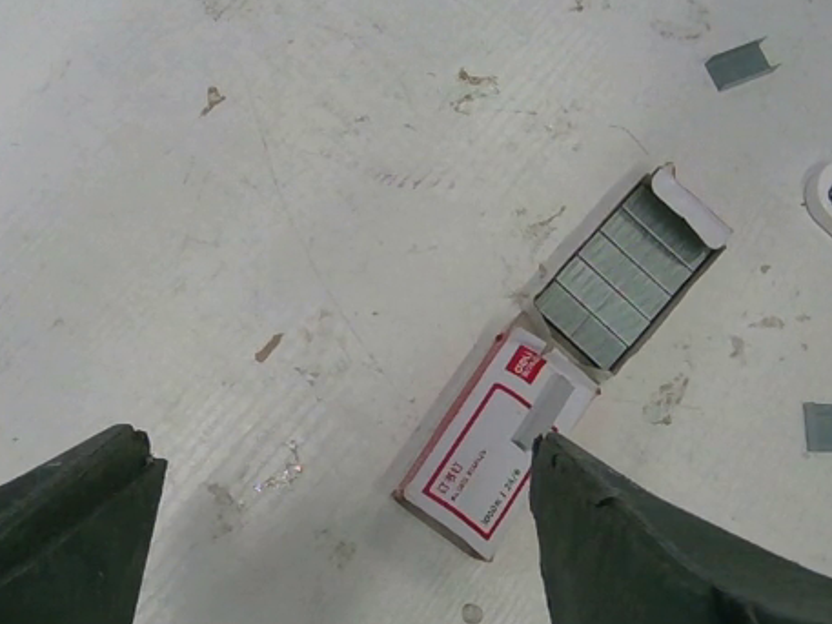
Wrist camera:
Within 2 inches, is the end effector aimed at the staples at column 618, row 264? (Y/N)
N

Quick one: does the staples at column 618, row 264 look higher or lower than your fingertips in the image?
higher

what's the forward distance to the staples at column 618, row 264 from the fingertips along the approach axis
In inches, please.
5 inches

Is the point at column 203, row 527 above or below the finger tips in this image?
below

